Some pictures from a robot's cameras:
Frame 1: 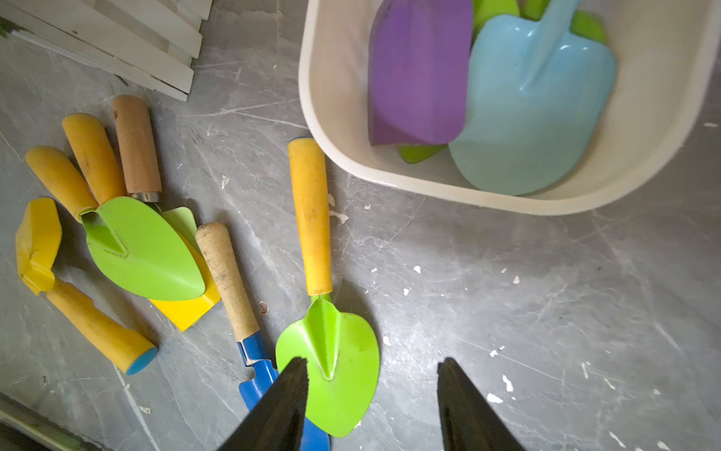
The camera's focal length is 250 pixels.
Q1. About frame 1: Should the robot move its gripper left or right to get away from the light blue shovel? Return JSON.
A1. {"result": "left"}

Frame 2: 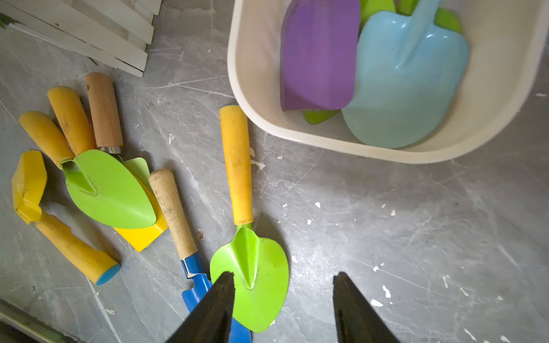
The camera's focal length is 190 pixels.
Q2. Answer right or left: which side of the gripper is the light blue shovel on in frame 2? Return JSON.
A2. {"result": "right"}

